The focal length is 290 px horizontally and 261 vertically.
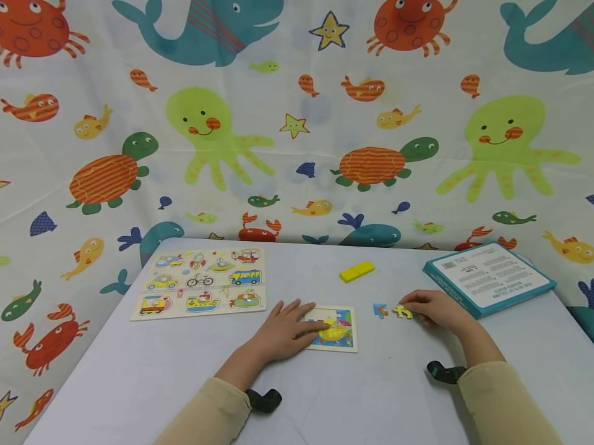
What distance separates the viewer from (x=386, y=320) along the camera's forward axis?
0.63 m

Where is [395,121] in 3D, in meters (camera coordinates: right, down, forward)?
(0.203, -0.233, 0.605)

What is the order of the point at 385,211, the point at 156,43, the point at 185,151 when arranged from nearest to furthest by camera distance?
1. the point at 156,43
2. the point at 185,151
3. the point at 385,211

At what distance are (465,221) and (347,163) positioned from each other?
363 mm

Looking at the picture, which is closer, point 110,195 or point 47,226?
point 47,226

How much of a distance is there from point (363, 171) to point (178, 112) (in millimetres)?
438

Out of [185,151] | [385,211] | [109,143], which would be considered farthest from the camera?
[385,211]

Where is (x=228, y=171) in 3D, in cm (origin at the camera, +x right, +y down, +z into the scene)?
(-17.1, -14.0, 71.5)

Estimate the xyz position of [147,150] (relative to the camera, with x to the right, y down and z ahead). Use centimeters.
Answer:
(-34.3, -18.3, 65.5)

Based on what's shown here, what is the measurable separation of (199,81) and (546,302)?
0.91 m

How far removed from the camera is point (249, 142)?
0.66m

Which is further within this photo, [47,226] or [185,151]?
[185,151]

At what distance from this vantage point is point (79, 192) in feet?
1.93

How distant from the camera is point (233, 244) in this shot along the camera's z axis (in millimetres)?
825

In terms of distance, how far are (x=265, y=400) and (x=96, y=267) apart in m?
0.50

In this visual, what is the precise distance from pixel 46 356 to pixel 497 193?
1.08 m

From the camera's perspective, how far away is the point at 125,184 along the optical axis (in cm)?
66.6

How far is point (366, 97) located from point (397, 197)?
0.957 ft

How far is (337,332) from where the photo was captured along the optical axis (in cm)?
60.3

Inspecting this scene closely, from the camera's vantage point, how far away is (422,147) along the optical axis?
0.64 m

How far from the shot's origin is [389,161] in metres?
0.68

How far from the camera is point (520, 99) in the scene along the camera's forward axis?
553 mm

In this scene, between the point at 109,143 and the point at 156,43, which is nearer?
the point at 156,43
